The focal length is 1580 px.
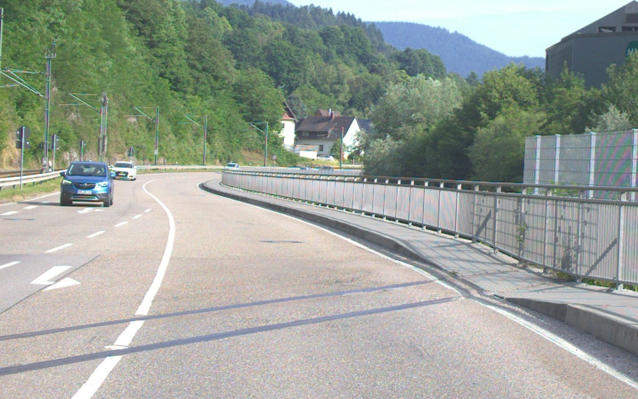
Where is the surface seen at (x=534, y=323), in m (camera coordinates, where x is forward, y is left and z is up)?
(15.75, -2.15, -1.23)

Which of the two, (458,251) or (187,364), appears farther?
(458,251)

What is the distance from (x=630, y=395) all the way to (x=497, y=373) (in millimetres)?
1256

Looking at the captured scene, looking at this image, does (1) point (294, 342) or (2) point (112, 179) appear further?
(2) point (112, 179)

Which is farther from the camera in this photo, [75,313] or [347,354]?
[75,313]

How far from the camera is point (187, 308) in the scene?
667 inches

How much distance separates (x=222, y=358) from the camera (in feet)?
42.0

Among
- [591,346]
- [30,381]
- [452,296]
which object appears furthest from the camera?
[452,296]

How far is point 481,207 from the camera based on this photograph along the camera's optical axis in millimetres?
31642

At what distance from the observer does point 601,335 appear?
14.8m

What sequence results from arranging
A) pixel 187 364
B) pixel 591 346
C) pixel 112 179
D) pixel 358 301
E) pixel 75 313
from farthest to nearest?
pixel 112 179, pixel 358 301, pixel 75 313, pixel 591 346, pixel 187 364

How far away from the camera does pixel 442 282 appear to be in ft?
69.5

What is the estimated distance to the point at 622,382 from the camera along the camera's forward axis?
11.6 metres

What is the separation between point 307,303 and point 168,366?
5382mm

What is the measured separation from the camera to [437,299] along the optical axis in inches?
741

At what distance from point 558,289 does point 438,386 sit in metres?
9.23

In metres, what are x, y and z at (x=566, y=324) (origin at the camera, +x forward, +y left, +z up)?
(15.76, -2.47, -1.24)

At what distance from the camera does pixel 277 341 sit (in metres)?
14.1

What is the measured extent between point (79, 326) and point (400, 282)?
6963 millimetres

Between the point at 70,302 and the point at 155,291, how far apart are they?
1.69m

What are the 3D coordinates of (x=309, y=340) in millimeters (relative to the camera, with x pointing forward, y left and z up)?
(14114, 80, -1255)

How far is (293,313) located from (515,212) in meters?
12.2

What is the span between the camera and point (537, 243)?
26098 millimetres
